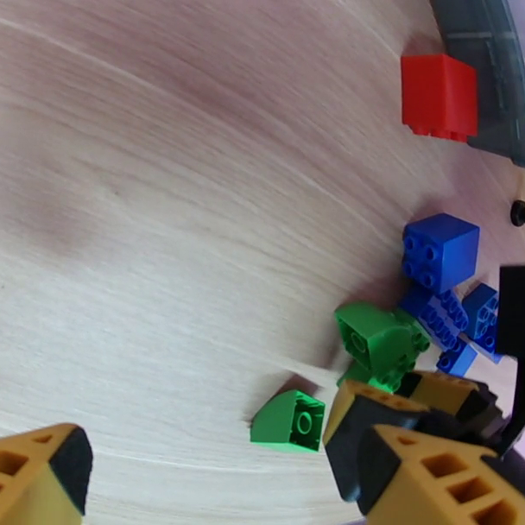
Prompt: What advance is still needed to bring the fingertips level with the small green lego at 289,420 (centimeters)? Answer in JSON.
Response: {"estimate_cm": 7}

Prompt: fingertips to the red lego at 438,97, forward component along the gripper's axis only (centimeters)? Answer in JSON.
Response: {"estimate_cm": 10}

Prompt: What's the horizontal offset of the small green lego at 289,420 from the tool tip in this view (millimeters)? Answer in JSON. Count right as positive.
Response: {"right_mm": 35}

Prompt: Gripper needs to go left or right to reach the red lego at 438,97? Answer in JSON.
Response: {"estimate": "right"}

